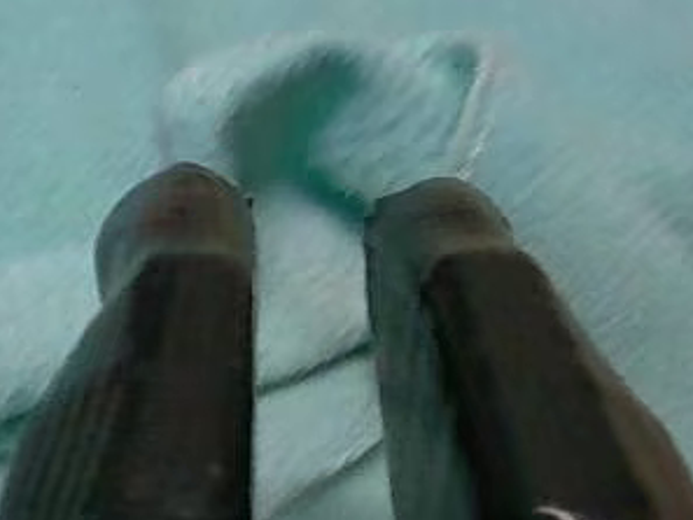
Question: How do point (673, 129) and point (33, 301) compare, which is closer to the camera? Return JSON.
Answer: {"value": "point (33, 301)"}

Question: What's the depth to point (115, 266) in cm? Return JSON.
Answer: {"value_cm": 8.1}

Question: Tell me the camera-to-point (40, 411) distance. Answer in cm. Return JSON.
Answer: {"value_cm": 6.5}

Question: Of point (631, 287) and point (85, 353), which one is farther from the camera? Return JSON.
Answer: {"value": "point (631, 287)"}

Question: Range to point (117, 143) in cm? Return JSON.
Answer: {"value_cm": 16.6}

